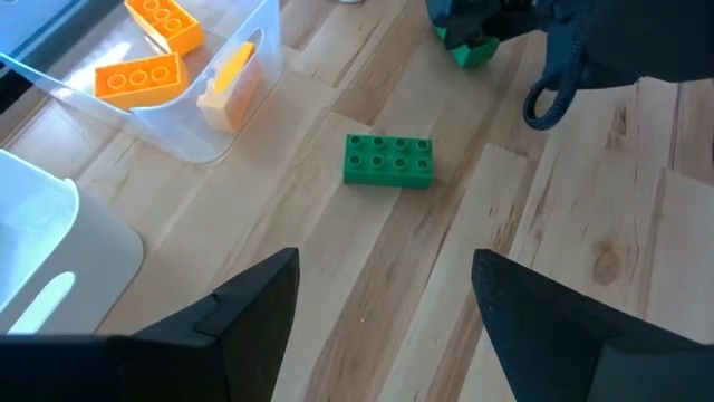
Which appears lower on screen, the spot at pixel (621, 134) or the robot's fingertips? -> The robot's fingertips are lower in the image.
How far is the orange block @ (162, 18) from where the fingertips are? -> I'd put it at 32 centimeters.
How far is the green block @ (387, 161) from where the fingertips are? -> I'd put it at 16 centimeters.
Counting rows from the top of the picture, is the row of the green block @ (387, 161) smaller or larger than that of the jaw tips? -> The row number is smaller for the green block @ (387, 161).
